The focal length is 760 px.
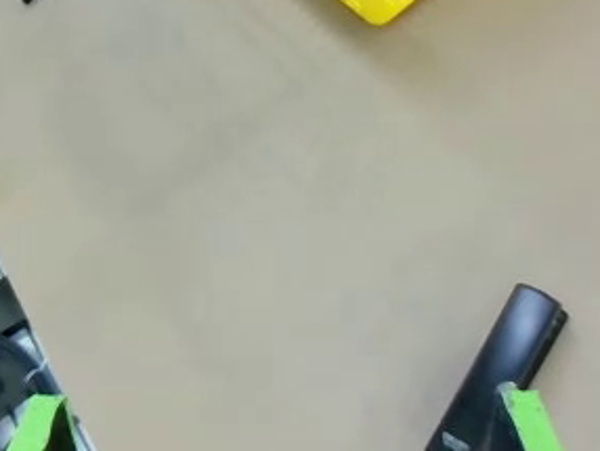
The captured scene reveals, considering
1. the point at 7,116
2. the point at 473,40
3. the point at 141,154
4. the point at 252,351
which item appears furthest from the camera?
the point at 7,116

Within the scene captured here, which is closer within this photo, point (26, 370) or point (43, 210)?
point (43, 210)

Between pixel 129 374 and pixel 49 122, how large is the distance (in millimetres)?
254

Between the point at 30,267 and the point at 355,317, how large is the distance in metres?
0.28

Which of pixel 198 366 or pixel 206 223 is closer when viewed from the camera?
pixel 198 366

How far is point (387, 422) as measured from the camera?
46.6cm

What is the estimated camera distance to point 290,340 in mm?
507

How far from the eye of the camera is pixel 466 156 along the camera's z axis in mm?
518

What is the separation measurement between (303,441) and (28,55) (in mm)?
459

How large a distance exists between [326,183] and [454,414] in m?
0.20

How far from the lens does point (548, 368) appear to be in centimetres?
44.9

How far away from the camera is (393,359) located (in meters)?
0.48

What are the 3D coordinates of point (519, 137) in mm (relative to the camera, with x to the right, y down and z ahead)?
(152, -60, 512)

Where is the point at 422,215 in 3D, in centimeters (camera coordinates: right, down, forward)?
(8.3, -0.7, 51.2)

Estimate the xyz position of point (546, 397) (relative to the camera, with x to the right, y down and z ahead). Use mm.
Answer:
(150, 106, 442)

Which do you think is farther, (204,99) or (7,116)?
(7,116)

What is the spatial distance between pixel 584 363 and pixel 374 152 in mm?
209

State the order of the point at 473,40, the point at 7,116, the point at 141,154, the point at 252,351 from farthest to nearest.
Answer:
the point at 7,116
the point at 141,154
the point at 473,40
the point at 252,351

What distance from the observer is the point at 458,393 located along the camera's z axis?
42.8 cm

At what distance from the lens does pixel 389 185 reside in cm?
52.8

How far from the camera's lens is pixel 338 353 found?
1.621 feet

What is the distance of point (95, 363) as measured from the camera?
0.55m

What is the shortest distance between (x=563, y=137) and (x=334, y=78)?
180 mm
